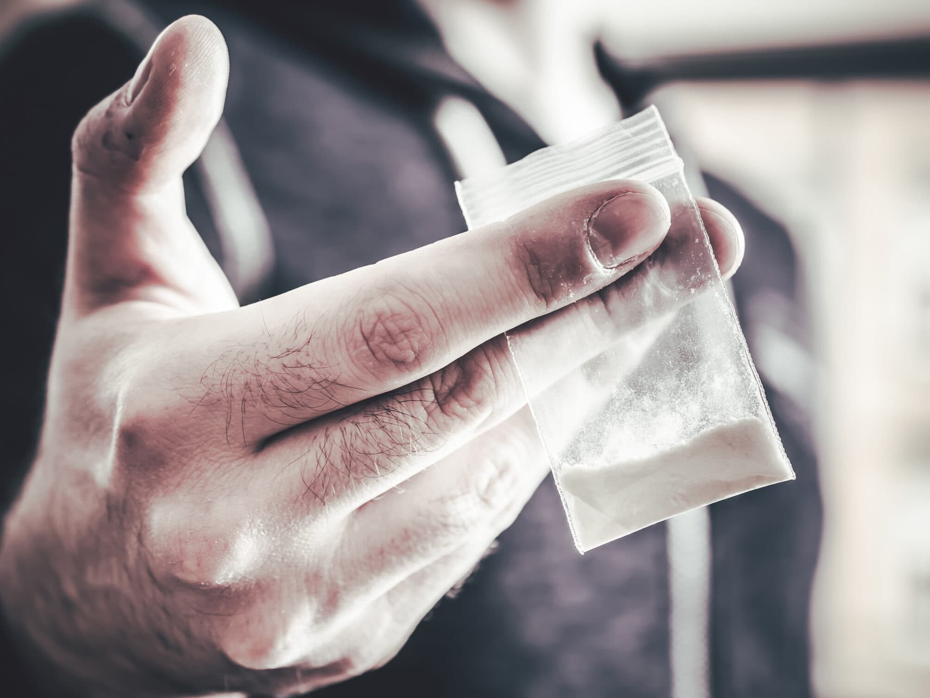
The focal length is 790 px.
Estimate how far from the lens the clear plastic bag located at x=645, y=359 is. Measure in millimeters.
Close to 126 mm.

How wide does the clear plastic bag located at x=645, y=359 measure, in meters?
0.034 m or so.

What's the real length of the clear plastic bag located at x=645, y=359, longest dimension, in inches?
Looks like 2.4 in.

